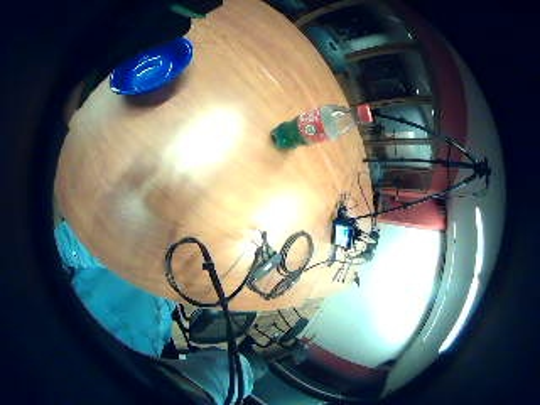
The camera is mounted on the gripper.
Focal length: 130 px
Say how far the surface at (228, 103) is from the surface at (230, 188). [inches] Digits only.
7.3
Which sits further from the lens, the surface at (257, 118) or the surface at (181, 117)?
surface at (257, 118)
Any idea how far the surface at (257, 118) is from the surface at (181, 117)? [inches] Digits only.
6.6
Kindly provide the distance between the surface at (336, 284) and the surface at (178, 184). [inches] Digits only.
44.7
